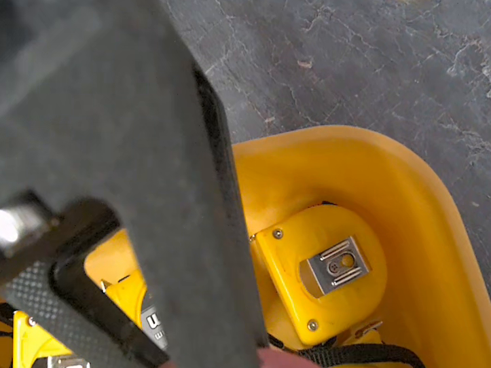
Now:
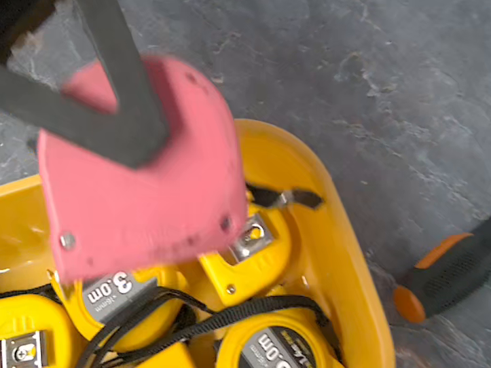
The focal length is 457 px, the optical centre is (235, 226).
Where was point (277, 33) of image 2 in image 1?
[381, 11]
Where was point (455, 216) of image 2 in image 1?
out of view
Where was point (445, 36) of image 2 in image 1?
out of view
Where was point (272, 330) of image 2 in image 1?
out of view
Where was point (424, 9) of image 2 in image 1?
out of view
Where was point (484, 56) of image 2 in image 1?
out of view
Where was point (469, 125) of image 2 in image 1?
out of view
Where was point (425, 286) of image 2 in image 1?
out of view
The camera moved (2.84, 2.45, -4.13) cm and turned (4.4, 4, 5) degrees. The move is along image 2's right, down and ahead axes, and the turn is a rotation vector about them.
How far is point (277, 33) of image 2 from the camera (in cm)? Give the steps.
Same point in image 1: (381, 11)
Lens distortion: small, but non-square pixels can throw off triangulation
Depth ≈ 33.1 cm
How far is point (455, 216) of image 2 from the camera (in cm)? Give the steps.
Same point in image 1: out of view, so can't triangulate
Depth ≈ 29.1 cm
